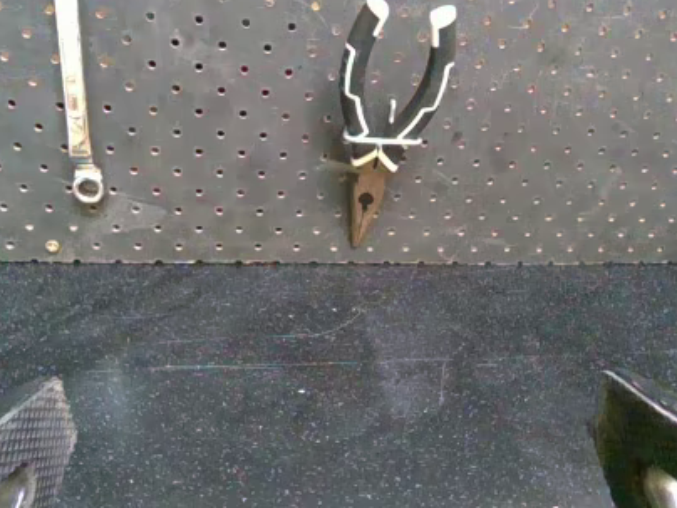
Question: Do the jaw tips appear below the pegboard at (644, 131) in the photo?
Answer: Yes.

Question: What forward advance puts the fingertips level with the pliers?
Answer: Roughly 227 mm.

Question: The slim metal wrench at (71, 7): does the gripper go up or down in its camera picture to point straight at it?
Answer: Up.

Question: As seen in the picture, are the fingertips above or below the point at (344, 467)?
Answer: Above.

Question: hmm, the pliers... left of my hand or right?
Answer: Right.

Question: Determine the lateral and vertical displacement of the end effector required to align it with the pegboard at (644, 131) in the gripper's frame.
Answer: 206 mm right, then 46 mm down.

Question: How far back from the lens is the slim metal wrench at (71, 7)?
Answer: Roughly 285 mm.

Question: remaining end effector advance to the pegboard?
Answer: Roughly 300 mm.

